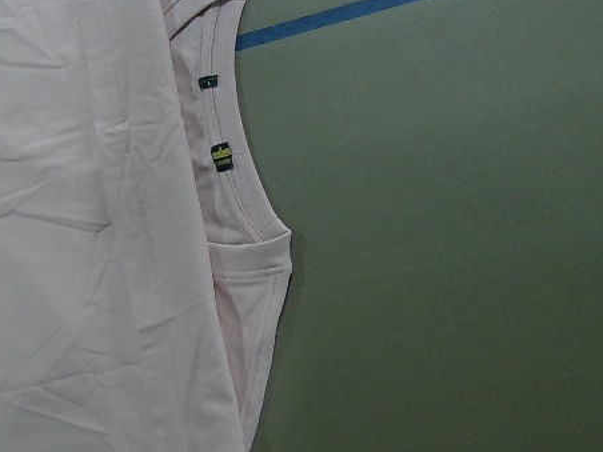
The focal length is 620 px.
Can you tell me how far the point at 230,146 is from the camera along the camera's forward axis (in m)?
0.382

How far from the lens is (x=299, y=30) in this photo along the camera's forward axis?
1.245ft

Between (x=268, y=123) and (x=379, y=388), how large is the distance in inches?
6.65

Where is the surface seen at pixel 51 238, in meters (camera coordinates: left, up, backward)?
(0.166, -0.008, -0.401)

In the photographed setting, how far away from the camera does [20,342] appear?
0.399 m

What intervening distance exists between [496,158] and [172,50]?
213mm

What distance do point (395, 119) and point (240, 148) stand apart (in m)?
0.096

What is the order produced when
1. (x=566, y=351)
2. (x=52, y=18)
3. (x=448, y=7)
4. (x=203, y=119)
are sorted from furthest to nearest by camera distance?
(x=52, y=18), (x=203, y=119), (x=448, y=7), (x=566, y=351)

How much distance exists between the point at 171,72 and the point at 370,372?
223 mm

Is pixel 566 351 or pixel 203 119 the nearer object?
pixel 566 351

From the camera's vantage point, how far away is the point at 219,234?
38.0 cm

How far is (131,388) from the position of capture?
1.253 ft

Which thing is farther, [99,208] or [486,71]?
[99,208]

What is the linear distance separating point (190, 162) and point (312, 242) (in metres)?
0.094

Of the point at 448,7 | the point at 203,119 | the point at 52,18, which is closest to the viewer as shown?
the point at 448,7

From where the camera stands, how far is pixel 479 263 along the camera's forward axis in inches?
13.68

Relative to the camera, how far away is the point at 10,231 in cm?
40.8

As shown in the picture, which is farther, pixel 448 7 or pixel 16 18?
pixel 16 18

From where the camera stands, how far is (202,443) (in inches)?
14.56

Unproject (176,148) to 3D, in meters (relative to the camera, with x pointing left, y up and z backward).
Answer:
(0.079, 0.049, -0.387)

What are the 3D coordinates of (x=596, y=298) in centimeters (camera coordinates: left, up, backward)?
(-15.4, -3.7, -33.4)

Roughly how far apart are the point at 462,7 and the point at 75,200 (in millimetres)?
270

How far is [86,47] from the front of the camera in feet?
1.336
